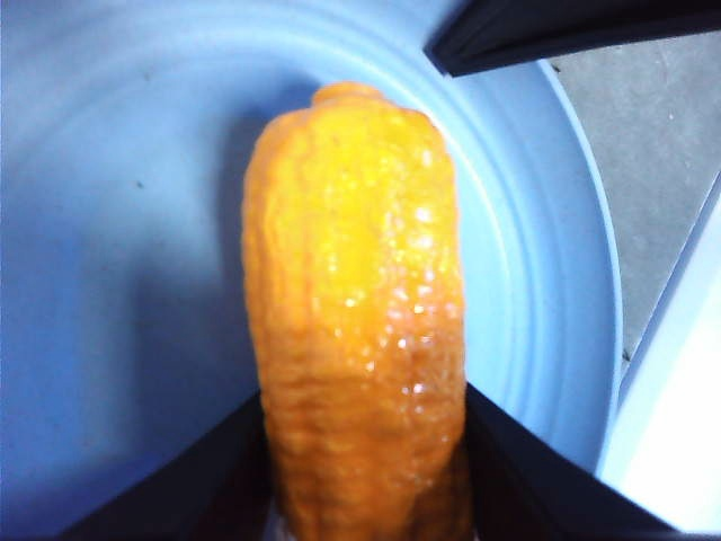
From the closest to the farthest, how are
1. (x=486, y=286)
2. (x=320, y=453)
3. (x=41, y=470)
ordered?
(x=320, y=453)
(x=41, y=470)
(x=486, y=286)

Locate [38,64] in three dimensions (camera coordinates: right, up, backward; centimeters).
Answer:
(-6.3, 4.0, -9.8)

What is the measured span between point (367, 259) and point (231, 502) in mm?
47

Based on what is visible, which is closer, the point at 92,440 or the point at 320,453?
the point at 320,453

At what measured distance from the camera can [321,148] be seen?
88mm

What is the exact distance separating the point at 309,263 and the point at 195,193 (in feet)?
0.169

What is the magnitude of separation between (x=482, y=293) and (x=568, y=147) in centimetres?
5.2

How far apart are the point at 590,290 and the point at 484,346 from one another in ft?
0.131

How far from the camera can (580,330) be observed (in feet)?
0.564

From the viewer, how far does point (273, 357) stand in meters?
0.089

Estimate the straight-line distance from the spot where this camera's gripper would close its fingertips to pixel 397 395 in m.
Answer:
0.038

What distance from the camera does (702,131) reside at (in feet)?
1.068

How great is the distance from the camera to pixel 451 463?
0.092 m

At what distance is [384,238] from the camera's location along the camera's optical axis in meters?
0.087

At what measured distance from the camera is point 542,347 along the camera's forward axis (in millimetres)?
173

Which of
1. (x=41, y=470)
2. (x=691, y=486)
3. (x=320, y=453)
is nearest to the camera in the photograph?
(x=320, y=453)

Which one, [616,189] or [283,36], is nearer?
[283,36]

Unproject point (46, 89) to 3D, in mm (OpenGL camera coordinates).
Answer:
(-62, 35, -100)

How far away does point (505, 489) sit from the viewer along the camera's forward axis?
0.086 metres

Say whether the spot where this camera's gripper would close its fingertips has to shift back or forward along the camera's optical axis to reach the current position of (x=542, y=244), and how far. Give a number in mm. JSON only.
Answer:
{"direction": "forward", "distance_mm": 46}

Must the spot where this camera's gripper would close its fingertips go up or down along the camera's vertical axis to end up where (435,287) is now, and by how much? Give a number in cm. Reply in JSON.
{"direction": "up", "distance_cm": 2.7}

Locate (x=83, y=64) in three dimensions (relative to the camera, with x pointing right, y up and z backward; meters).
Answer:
(-0.057, 0.041, -0.102)

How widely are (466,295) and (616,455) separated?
175 mm

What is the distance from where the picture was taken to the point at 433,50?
0.140 meters

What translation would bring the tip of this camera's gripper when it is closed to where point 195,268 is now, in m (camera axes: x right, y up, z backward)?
(-0.043, 0.030, -0.001)

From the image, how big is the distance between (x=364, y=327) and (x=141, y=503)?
0.136ft

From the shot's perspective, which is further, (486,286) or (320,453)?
(486,286)
